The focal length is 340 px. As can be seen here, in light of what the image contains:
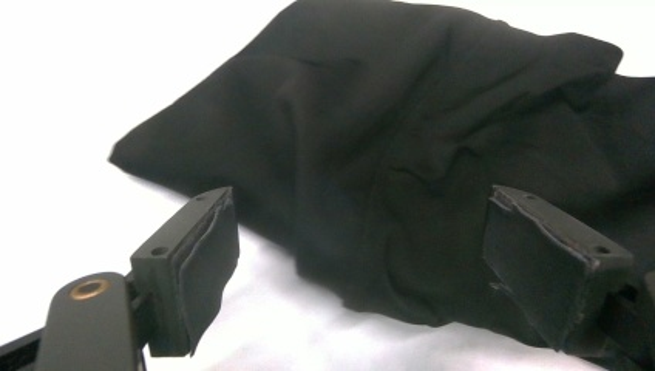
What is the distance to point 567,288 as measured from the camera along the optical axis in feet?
0.223

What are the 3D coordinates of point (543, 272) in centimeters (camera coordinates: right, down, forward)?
(4.8, 2.0, 7.5)

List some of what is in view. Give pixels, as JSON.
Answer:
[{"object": "cloth", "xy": [433, 155]}]

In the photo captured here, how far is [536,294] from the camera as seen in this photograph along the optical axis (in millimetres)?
76

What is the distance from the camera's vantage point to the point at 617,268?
0.206 feet

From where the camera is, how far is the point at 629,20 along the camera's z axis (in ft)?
0.847

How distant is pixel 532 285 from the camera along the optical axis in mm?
77

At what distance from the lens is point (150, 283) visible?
0.065 metres

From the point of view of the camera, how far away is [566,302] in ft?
0.224

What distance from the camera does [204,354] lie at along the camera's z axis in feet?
0.399

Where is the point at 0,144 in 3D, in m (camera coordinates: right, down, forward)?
(-0.147, -0.019, 0.150)

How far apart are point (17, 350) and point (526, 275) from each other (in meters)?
0.102
